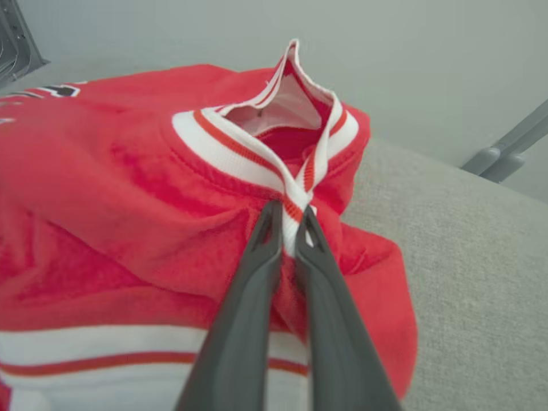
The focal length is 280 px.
**depth from camera for point (385, 173)
Answer in m.**
Roughly 0.206 m.

**What depth does the camera see point (399, 216) at? Answer in m.**
The camera is 0.182 m from point (399, 216).

**Check whether the distance from the camera to point (480, 39) is below 0.71 m. Write 1 for yes and 0 for no.**
1

**From point (169, 48), how far is point (441, 329)? Answer in m.**
It's about 0.535 m.

